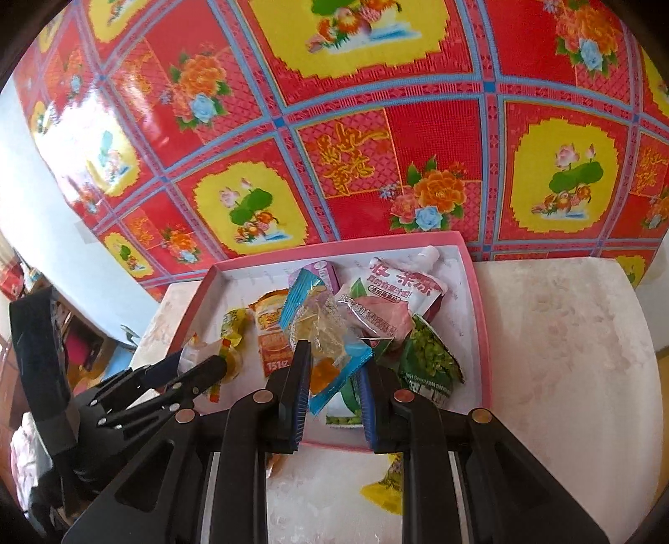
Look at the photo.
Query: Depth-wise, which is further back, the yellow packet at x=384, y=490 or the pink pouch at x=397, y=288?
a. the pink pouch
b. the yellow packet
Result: a
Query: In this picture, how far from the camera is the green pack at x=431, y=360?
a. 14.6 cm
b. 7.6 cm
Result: a
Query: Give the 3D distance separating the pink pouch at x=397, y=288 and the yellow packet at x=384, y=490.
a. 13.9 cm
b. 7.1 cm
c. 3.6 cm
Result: a
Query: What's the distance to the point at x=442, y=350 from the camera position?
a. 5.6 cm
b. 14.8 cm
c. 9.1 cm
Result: b
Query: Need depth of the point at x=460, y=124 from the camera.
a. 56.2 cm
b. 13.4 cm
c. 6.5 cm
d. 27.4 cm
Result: b
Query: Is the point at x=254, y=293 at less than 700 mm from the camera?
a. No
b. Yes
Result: b
